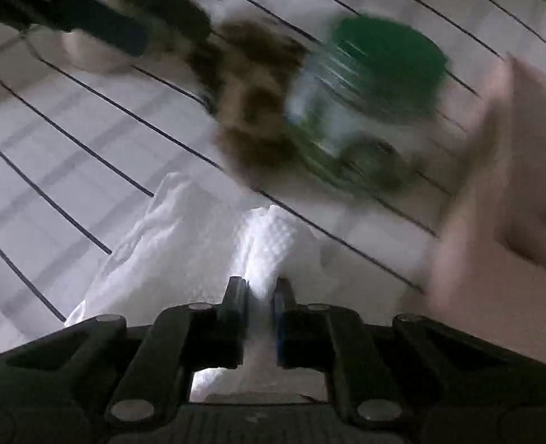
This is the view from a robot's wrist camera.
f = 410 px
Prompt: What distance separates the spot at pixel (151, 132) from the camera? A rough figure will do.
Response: Around 0.25 meters.

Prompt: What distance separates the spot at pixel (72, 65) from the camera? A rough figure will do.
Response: Around 0.28 meters.

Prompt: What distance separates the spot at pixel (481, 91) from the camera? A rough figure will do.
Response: Around 0.28 meters.

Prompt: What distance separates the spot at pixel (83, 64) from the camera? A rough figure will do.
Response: Around 0.26 meters.

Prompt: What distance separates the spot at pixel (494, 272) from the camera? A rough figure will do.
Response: Around 0.14 meters.

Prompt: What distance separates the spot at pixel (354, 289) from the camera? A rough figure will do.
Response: Around 0.20 meters.

